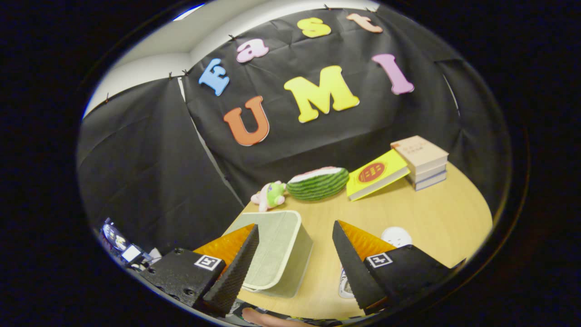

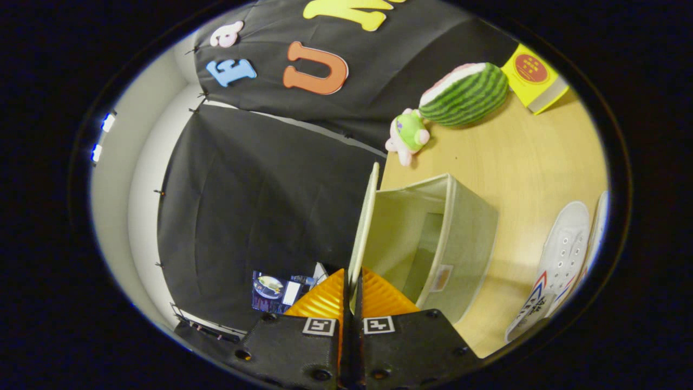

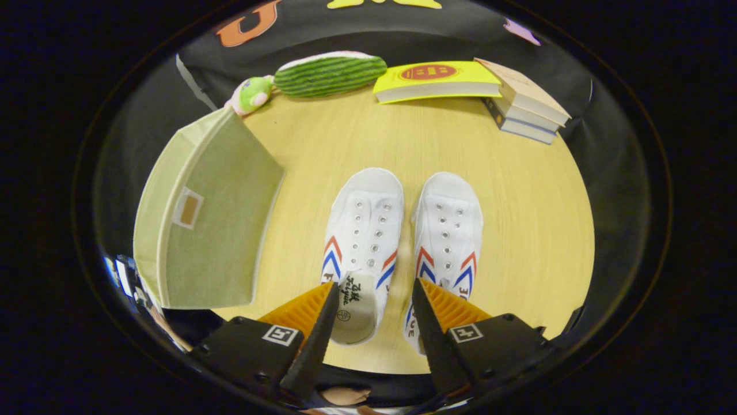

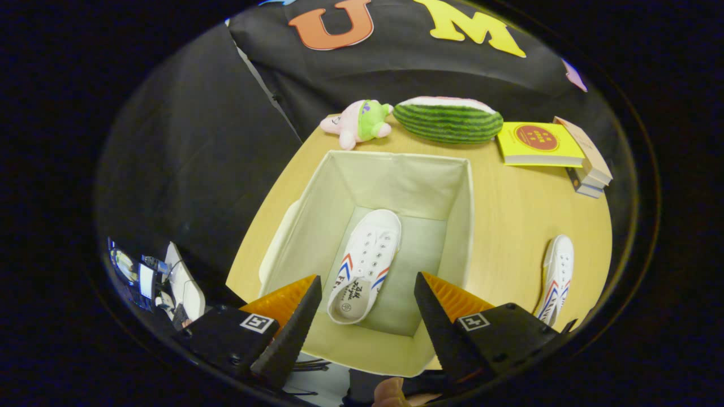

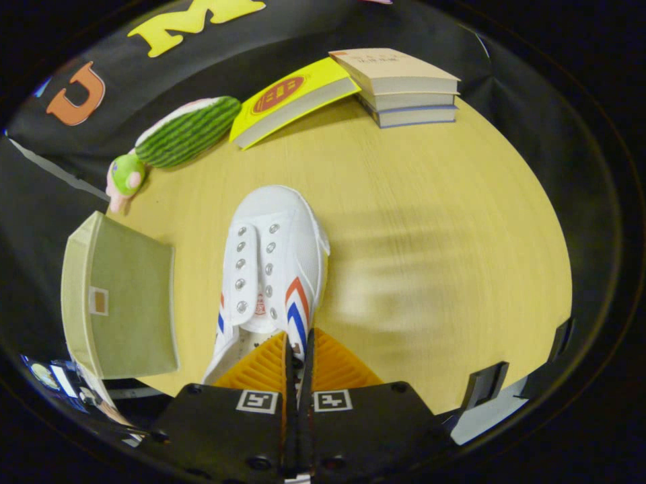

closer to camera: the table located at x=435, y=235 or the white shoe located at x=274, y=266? the white shoe
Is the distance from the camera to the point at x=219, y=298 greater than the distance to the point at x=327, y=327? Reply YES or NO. YES
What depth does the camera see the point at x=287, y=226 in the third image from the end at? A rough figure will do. about 25 centimetres
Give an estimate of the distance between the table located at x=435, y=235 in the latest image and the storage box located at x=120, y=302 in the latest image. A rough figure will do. about 43 centimetres
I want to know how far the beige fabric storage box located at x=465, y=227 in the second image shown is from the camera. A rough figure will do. about 19 centimetres
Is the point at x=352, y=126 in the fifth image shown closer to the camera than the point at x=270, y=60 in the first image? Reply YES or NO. YES
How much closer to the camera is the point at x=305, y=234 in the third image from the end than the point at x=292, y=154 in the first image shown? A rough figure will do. 62 centimetres
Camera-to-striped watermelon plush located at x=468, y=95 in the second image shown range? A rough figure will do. about 24 centimetres
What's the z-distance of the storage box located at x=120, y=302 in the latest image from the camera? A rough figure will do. about 18 centimetres
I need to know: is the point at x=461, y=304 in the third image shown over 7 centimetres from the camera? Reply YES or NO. YES
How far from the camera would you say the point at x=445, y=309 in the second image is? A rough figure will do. about 17 centimetres
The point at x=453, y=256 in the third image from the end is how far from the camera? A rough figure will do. about 17 centimetres
